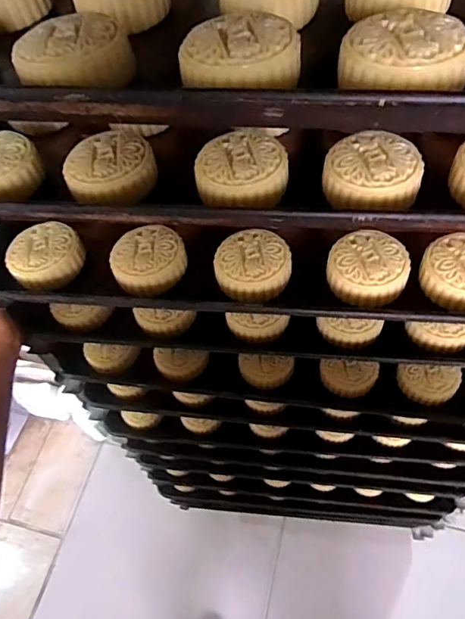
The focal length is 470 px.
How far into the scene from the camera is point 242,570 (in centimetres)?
130.7

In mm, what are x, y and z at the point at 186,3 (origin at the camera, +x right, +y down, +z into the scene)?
(-40, -267, 398)

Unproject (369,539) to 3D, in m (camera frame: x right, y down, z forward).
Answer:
(0.370, 0.617, 1.308)

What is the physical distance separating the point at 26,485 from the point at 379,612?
1.058 meters

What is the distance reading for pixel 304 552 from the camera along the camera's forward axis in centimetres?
131.1

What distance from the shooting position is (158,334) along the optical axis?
1.635ft

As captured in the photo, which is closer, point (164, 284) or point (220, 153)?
point (220, 153)

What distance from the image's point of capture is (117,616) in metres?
1.299

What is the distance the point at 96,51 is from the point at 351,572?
4.548 ft

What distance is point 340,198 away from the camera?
1.035ft

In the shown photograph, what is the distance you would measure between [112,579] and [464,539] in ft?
3.109

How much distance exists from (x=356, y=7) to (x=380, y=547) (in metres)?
1.345

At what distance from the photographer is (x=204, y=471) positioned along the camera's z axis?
3.080ft

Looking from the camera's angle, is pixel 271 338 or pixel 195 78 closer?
pixel 195 78

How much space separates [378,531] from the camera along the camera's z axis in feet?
4.299

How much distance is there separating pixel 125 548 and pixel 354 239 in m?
1.285

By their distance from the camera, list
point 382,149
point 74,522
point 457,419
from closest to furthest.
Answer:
point 382,149 → point 457,419 → point 74,522

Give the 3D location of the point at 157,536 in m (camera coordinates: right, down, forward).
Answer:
(-0.212, 0.638, 1.384)

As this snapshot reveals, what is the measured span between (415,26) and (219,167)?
0.146 meters

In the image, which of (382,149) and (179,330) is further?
(179,330)

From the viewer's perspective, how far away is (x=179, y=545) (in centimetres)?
136.7

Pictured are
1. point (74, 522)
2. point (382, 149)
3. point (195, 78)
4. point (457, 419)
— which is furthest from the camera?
point (74, 522)

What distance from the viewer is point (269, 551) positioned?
4.322 ft
